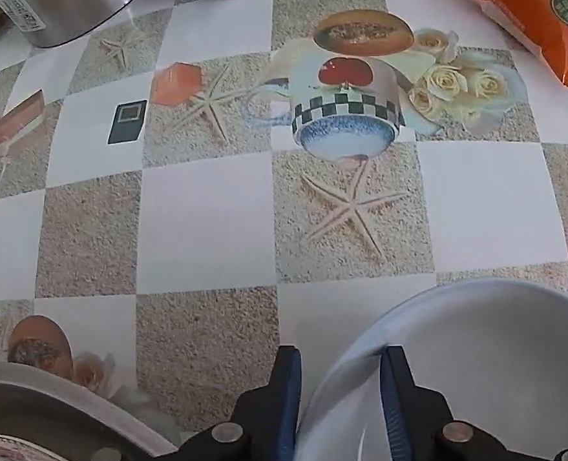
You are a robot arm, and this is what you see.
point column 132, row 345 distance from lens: 0.17 meters.
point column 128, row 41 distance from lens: 0.22 meters.
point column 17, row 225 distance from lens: 0.20 meters.
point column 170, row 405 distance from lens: 0.16 meters.
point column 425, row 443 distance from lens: 0.07 meters.
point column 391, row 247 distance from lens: 0.16 meters.
